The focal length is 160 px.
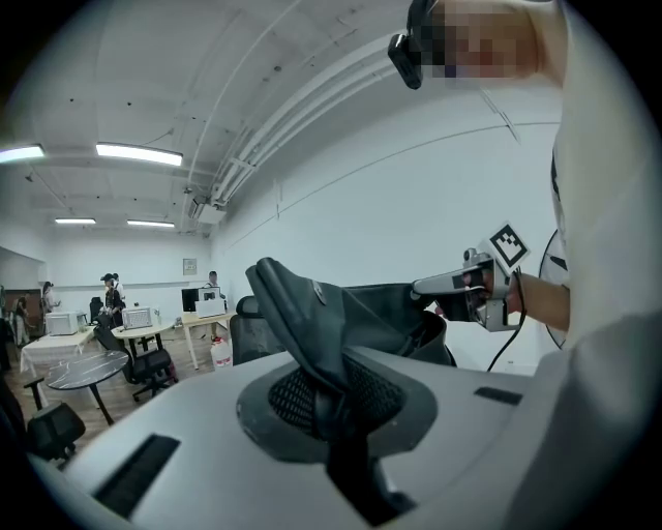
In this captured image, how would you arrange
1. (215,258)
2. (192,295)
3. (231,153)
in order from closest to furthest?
(231,153) < (192,295) < (215,258)

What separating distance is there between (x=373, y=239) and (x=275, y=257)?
1.45 meters

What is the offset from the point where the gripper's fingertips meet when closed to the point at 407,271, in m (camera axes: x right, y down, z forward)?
(0.571, -0.001, 1.015)

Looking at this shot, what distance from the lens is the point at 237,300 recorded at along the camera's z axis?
3.17 meters

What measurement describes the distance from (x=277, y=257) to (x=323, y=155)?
1.45m

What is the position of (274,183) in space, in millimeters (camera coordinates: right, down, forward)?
(-865, -1245, 2159)

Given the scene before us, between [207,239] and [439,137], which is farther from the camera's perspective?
[207,239]

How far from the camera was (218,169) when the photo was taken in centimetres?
228.5

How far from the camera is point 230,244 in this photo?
3494 mm

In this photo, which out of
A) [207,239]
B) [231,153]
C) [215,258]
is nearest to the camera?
[231,153]

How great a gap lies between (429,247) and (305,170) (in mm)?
1726

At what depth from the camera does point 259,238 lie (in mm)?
2495

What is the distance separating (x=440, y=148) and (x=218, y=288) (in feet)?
12.86

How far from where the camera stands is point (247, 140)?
6.574ft

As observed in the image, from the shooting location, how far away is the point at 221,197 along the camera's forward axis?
2.58 metres

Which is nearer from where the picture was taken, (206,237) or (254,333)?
(254,333)

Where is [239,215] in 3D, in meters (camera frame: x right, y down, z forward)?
(-2.071, -1.112, 3.152)

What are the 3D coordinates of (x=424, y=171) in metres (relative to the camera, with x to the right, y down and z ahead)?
(0.735, -0.739, 1.016)

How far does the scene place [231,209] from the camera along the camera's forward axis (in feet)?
11.74

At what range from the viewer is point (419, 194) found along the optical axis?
1055 mm

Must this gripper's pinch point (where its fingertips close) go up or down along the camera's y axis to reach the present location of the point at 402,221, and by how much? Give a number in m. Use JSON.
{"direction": "up", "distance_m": 0.399}

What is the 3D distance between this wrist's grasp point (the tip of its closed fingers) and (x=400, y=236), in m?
1.20

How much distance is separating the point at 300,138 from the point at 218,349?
333.8 cm

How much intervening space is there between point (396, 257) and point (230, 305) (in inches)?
159.83

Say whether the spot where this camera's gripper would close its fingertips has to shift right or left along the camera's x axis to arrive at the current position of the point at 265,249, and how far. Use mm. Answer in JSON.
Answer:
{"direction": "left", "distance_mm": 1045}

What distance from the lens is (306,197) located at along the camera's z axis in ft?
5.87

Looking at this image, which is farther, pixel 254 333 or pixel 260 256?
pixel 260 256
